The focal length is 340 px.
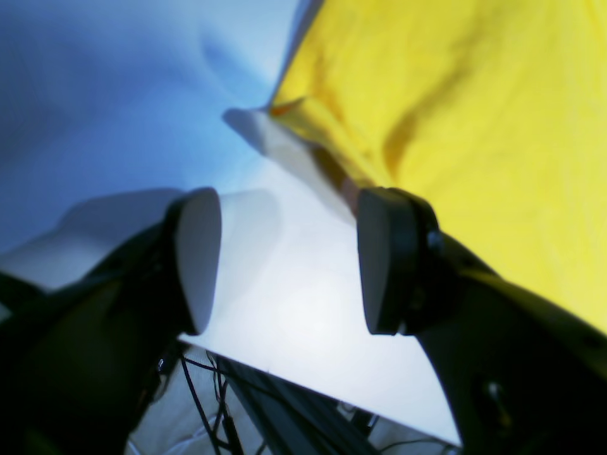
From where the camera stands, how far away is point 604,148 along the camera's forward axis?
0.288 meters

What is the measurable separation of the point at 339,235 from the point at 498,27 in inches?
6.15

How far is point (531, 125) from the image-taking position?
0.233 m

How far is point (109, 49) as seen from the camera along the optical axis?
0.354 ft

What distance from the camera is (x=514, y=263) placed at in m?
0.254

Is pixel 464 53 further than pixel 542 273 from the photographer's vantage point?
No

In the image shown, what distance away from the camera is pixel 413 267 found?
81 millimetres

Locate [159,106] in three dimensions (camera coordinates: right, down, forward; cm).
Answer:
(-5.0, -4.2, 11.9)

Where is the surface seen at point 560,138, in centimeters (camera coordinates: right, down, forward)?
(18.7, -6.5, 25.3)

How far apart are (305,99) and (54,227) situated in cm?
10.5

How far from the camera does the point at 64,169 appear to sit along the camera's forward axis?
4.31 inches

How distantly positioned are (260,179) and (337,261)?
0.058 metres

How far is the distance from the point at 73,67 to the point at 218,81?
46mm

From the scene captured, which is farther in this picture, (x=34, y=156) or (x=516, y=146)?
(x=516, y=146)

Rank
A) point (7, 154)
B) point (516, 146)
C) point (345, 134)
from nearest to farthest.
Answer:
point (7, 154), point (345, 134), point (516, 146)

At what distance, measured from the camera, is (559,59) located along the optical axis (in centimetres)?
23.6

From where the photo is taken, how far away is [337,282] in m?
0.174

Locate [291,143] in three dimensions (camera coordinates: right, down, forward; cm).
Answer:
(-0.5, -3.6, 14.7)

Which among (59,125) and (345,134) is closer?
(59,125)

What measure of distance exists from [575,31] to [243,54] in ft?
0.810

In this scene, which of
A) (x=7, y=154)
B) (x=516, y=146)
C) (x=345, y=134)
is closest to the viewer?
(x=7, y=154)

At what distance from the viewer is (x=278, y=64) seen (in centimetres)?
13.7

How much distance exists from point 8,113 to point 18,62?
0.015 m
